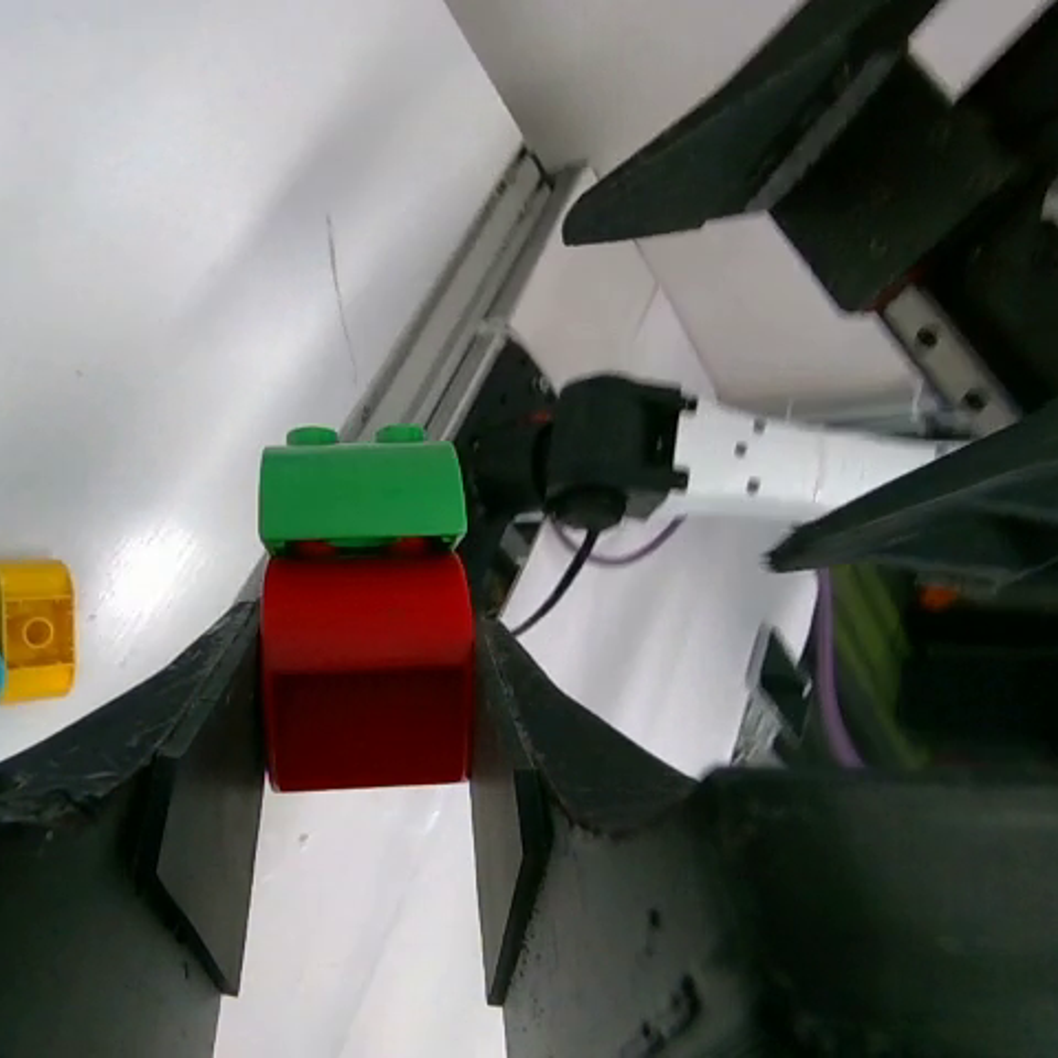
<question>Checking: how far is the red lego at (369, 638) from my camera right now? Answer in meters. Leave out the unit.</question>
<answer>0.128</answer>
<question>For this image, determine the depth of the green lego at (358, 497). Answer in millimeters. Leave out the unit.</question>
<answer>131</answer>
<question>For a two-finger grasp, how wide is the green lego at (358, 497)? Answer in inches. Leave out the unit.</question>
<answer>0.6</answer>
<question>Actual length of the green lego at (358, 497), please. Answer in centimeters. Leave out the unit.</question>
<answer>3.0</answer>
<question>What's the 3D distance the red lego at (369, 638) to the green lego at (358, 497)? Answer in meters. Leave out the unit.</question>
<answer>0.021</answer>
